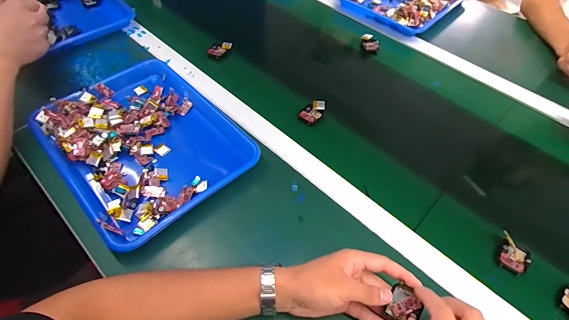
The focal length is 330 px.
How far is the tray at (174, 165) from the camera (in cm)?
54.6
